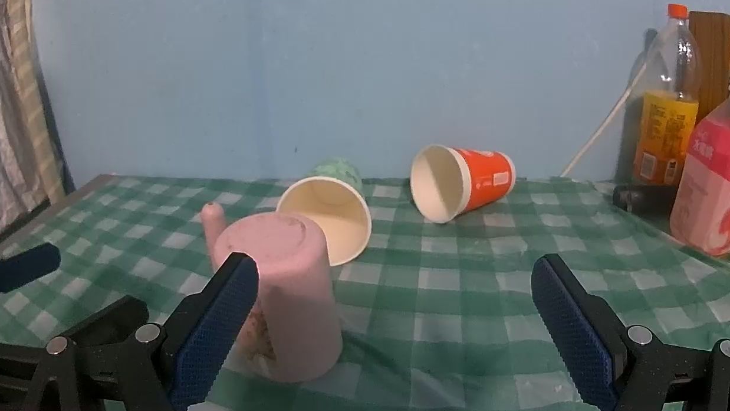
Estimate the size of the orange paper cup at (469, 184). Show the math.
Physical size ≈ 12.3 cm
Edges: (410, 184), (513, 184)
Size in pixels = 513 − 410 = 103 px
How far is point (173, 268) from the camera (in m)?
0.292
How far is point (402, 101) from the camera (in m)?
0.461
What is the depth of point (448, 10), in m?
0.418
